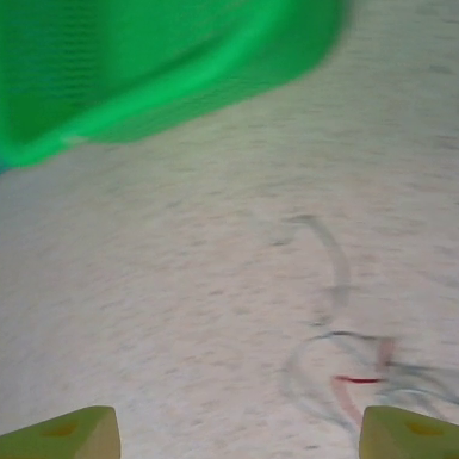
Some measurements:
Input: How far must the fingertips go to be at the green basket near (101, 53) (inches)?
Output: 14.1
